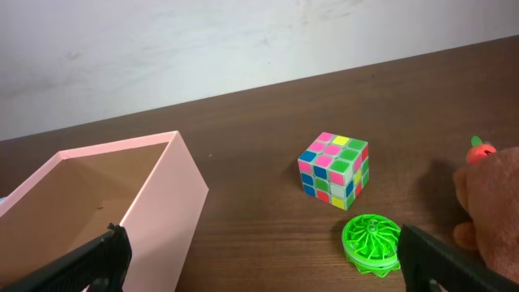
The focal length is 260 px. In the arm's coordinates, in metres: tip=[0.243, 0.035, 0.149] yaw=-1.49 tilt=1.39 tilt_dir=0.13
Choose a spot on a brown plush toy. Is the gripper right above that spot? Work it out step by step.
Brown plush toy: pixel (491, 206)
Going straight down, the gripper lands: below the image
Gap right in the image ≈ 0.153 m
Gap up in the image ≈ 0.077 m
Image right, in the arm's axes = (cos(yaw), sin(yaw)) = (cos(-1.49), sin(-1.49)) = (0.081, -0.997)
Image up, in the arm's axes = (-sin(yaw), cos(yaw)) = (0.997, 0.081)
Move = gap right × image right + gap up × image up = 0.153 × (0.081, -0.997) + 0.077 × (0.997, 0.081) = (0.089, -0.146) m
New position = tip + move = (0.243, 0.035) + (0.089, -0.146) = (0.332, -0.111) m
Distance to move = √(0.089² + (-0.146)²) = 0.171 m
Lined up (within 0.02 m)? 0.171 ≥ 0.02, so no
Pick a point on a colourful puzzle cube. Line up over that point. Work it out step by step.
Colourful puzzle cube: pixel (334, 169)
Going straight down, the gripper lands: below the image
Gap right in the image ≈ 0.052 m
Gap up in the image ≈ 0.144 m
Image right, in the arm's axes = (cos(yaw), sin(yaw)) = (cos(-1.49), sin(-1.49)) = (0.081, -0.997)
Image up, in the arm's axes = (-sin(yaw), cos(yaw)) = (0.997, 0.081)
Move = gap right × image right + gap up × image up = 0.052 × (0.081, -0.997) + 0.144 × (0.997, 0.081) = (0.148, -0.040) m
New position = tip + move = (0.243, 0.035) + (0.148, -0.040) = (0.391, -0.005) m
Distance to move = √(0.148² + (-0.040)²) = 0.153 m
Lined up before the move (within 0.02 m)? 0.153 ≥ 0.02, so no
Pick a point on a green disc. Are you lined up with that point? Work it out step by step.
Green disc: pixel (372, 242)
Going straight down, the gripper lands: below the image
Gap right in the image ≈ 0.066 m
Gap up in the image ≈ 0.077 m
Image right, in the arm's axes = (cos(yaw), sin(yaw)) = (cos(-1.49), sin(-1.49)) = (0.081, -0.997)
Image up, in the arm's axes = (-sin(yaw), cos(yaw)) = (0.997, 0.081)
Move = gap right × image right + gap up × image up = 0.066 × (0.081, -0.997) + 0.077 × (0.997, 0.081) = (0.082, -0.060) m
New position = tip + move = (0.243, 0.035) + (0.082, -0.060) = (0.325, -0.025) m
Distance to move = √(0.082² + (-0.060)²) = 0.102 m
Lined up (within 0.02 m)? 0.102 ≥ 0.02, so no
